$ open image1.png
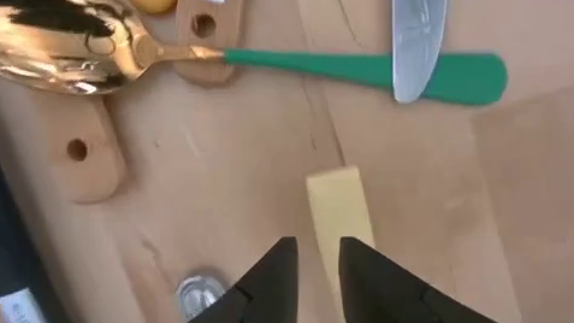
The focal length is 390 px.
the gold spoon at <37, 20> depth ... 115 millimeters
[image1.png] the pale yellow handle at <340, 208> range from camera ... 136 millimeters
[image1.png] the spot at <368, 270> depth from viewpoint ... 80 millimeters
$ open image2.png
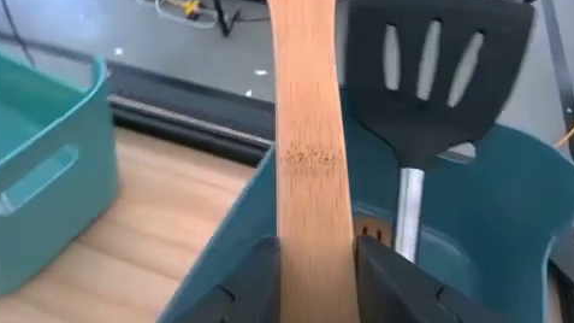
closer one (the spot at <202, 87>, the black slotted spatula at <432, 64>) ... the black slotted spatula at <432, 64>
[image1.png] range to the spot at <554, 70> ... 134 millimeters
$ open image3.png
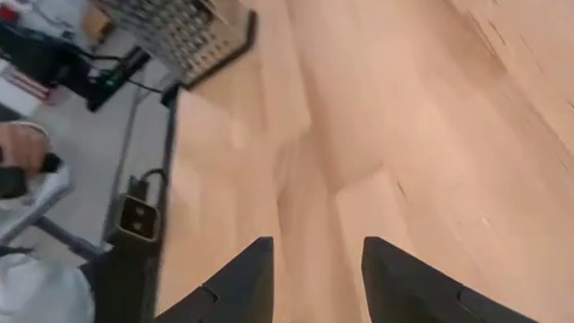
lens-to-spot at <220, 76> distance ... 509 millimeters
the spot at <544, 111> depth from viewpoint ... 215 millimeters
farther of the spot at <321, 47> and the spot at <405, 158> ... the spot at <321, 47>
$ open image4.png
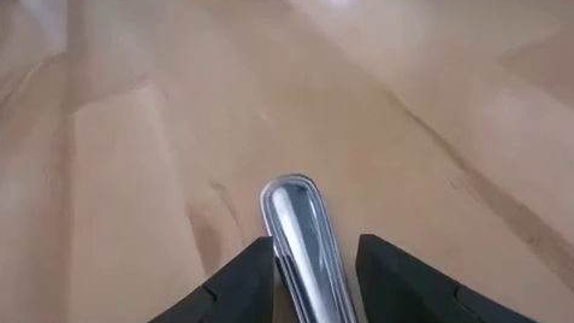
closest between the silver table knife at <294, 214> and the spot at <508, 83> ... the silver table knife at <294, 214>
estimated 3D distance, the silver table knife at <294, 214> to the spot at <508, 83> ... 85 millimeters
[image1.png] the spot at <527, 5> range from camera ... 133 millimeters
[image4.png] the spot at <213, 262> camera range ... 103 millimeters
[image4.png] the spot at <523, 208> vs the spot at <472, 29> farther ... the spot at <472, 29>
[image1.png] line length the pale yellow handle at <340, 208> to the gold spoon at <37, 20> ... 110 millimeters
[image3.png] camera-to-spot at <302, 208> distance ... 293 millimeters
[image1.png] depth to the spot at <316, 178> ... 138 millimeters
